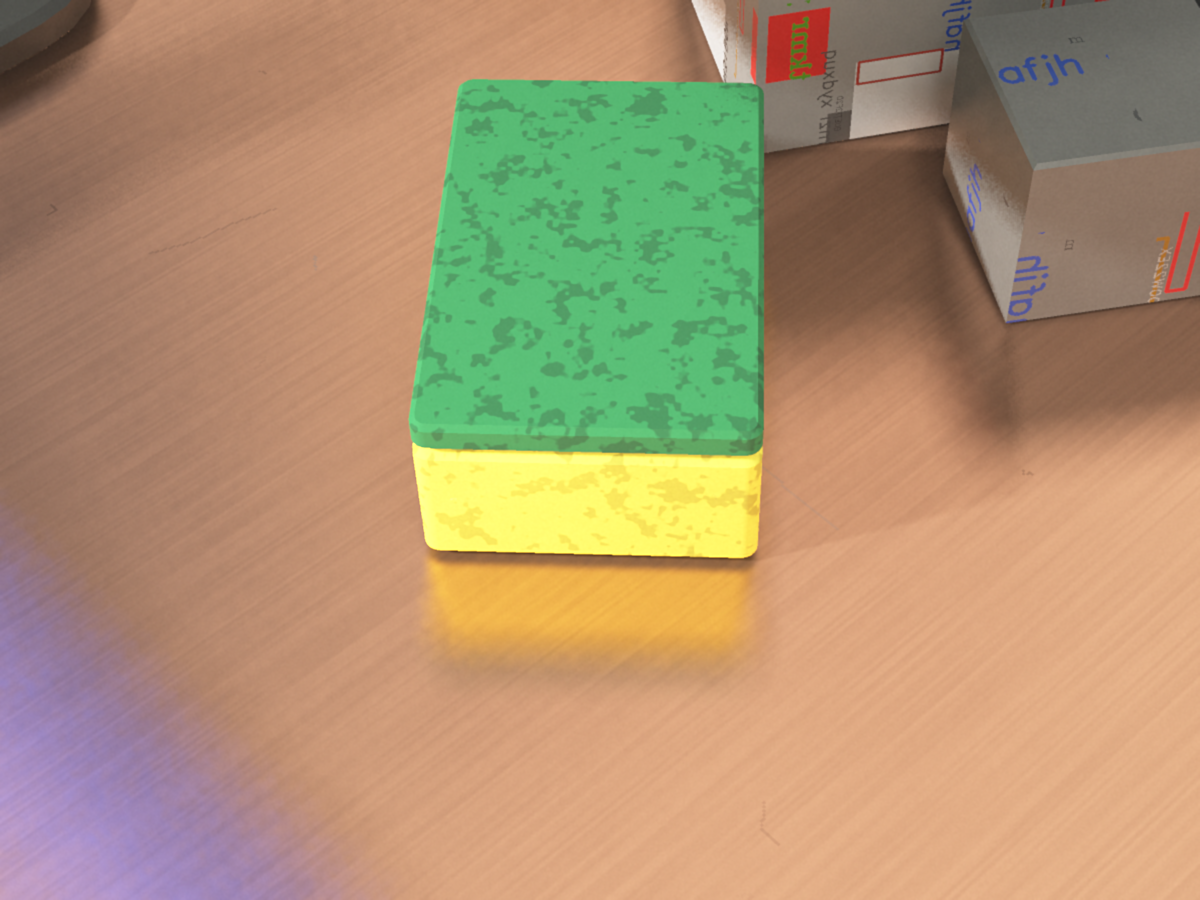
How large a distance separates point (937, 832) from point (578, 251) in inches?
4.53

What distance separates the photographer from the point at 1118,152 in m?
0.359

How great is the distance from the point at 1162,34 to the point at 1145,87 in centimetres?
1.6

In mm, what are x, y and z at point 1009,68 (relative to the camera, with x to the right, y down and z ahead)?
(75, -70, 375)

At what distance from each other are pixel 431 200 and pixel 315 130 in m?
0.034

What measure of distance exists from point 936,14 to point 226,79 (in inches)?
5.95

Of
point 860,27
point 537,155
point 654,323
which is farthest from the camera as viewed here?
point 860,27

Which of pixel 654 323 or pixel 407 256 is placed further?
pixel 407 256

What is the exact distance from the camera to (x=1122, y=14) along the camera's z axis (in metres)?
0.384

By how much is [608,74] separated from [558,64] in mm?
11

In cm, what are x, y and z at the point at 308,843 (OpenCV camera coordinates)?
(-4.5, 6.1, 31.9)

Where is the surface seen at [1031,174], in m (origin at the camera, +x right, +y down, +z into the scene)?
(0.075, -0.048, 0.359)

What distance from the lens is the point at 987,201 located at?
0.387 metres

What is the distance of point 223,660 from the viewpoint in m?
0.342

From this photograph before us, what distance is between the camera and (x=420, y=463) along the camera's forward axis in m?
0.337

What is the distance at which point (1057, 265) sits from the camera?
0.377 m

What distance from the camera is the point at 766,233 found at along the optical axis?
0.405m

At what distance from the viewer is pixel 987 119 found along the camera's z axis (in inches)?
14.94

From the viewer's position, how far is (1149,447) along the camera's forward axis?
367mm

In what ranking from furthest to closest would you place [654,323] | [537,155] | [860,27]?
[860,27] → [537,155] → [654,323]

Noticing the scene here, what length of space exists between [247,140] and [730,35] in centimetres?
10.2
